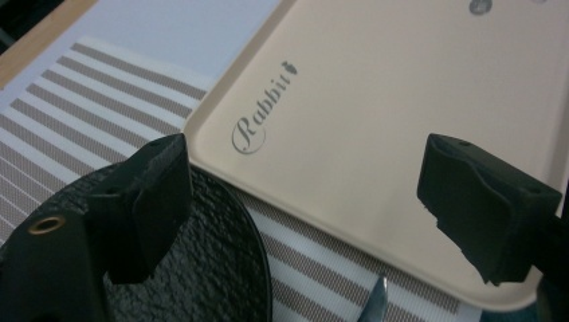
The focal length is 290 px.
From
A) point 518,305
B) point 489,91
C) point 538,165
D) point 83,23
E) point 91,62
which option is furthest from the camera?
point 83,23

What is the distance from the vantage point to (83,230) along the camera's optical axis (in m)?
0.063

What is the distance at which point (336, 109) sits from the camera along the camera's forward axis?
247 mm

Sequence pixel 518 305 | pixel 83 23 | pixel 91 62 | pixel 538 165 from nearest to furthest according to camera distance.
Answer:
pixel 518 305
pixel 538 165
pixel 91 62
pixel 83 23

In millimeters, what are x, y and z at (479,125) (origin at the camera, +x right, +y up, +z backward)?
(149, 27, -221)

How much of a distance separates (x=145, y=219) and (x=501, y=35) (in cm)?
32.0

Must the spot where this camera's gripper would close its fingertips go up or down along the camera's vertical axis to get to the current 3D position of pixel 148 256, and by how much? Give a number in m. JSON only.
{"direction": "down", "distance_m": 0.022}

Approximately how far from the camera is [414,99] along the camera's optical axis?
0.240m

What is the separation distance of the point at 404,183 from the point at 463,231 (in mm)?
133

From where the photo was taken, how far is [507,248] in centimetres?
6.8

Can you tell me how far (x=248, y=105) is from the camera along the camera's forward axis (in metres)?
0.263

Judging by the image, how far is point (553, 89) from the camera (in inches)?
8.88

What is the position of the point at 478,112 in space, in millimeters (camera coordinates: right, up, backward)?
(151, 39, -226)

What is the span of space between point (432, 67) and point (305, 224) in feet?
0.577

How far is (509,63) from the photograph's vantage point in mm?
242

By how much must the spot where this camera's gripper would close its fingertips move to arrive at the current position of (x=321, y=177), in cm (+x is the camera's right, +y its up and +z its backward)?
(1.8, -1.1, -10.9)

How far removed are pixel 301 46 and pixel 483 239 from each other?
25.3 centimetres

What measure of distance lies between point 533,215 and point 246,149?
0.198 meters

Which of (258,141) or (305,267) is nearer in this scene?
(305,267)

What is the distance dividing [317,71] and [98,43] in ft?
0.878

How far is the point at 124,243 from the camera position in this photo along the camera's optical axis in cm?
6.8

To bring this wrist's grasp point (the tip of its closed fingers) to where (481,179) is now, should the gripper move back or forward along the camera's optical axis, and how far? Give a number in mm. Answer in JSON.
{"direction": "back", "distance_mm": 37}

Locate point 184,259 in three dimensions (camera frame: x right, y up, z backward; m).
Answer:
(-0.069, -0.068, -0.200)

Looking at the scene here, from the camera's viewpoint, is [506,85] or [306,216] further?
[506,85]

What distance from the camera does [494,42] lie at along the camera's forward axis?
0.255 meters

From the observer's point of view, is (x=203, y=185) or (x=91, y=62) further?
(x=91, y=62)

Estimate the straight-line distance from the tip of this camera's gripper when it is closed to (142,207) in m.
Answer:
0.061
